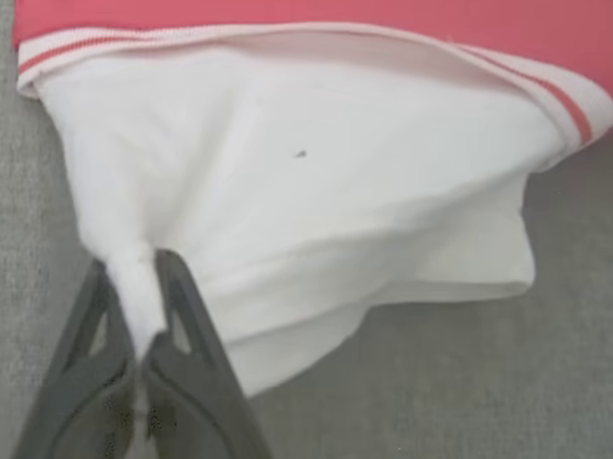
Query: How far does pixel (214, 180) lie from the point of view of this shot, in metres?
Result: 0.151 m.
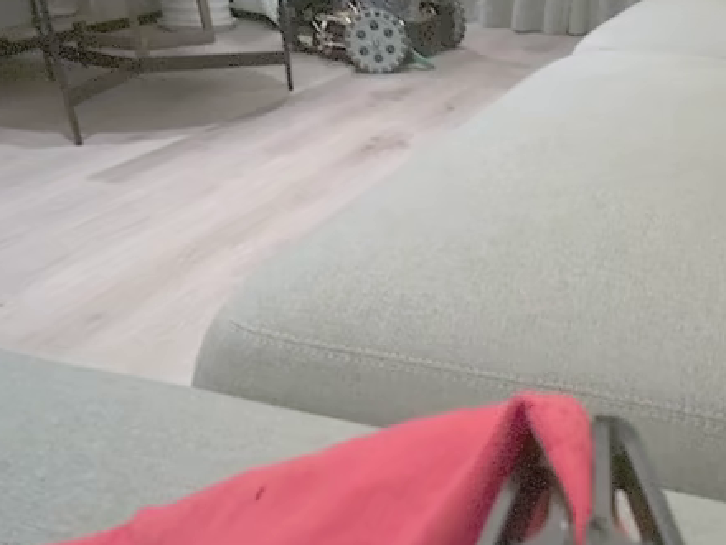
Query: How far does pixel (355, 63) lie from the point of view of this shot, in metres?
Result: 2.891 m.
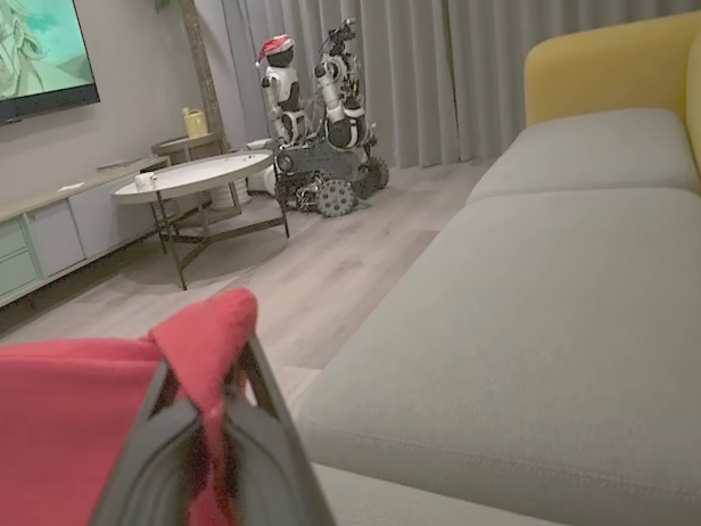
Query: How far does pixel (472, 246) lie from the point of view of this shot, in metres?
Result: 1.308 m.
